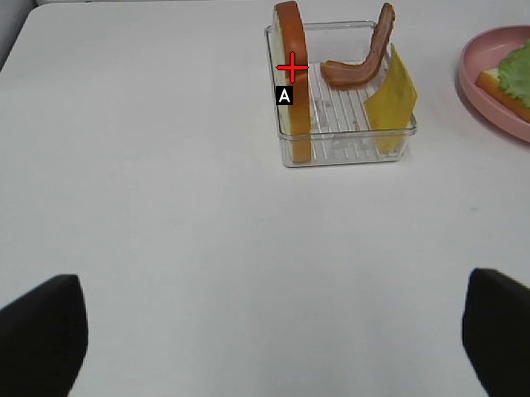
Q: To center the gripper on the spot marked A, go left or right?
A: right
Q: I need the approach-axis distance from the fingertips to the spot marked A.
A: 31.9cm
